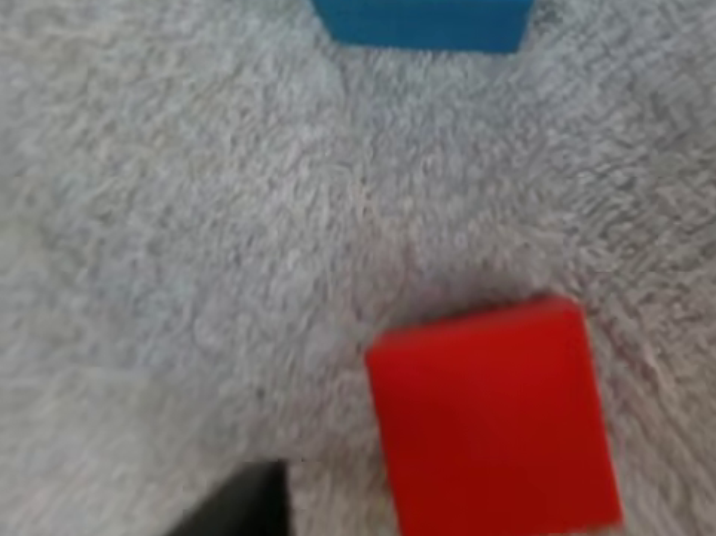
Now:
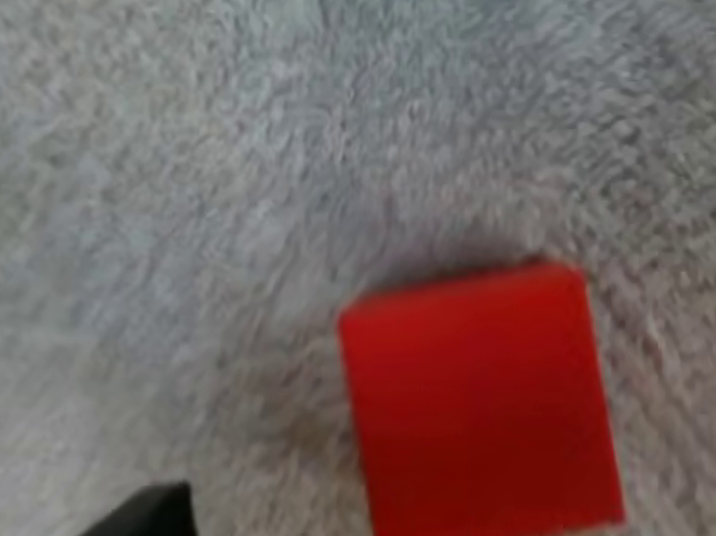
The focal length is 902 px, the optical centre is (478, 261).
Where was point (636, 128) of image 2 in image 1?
[631, 176]
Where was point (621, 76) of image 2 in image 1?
[617, 130]
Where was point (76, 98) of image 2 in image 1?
[122, 163]
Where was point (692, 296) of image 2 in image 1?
[685, 325]
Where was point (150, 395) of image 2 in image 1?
[198, 427]
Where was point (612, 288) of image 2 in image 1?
[613, 321]
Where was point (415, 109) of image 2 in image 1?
[428, 164]
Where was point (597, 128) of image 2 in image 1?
[596, 177]
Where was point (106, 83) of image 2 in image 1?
[149, 149]
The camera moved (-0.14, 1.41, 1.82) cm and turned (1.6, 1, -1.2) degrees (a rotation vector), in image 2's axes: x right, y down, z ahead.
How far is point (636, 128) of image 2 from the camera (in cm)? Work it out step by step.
In image 1: (631, 176)
Lens distortion: small
With the camera's turn undone = (631, 176) rotated by (-1.6, -1, 1.2) degrees = (616, 205)
Disparity in y = 205 − 128 = 77 px
Pixels from centre = 205 − 261 = -56 px
Depth = (focal length × move down − pixels from centre × move ahead) / disparity = (902 × 1.41 − (-56) × 1.82) / 77 = (1271.82 − (-101.92)) / 77 = 1373.74 / 77 = 17.8 cm
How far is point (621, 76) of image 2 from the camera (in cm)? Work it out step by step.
In image 1: (617, 130)
Lens distortion: small
With the camera's turn undone = (617, 130) rotated by (-1.6, -1, 1.2) degrees = (603, 159)
Disparity in y = 159 − 76 = 83 px
Pixels from centre = 159 − 261 = -102 px
Depth = (focal length × move down − pixels from centre × move ahead) / disparity = (902 × 1.41 − (-102) × 1.82) / 83 = (1271.82 − (-185.64)) / 83 = 1457.46 / 83 = 17.6 cm
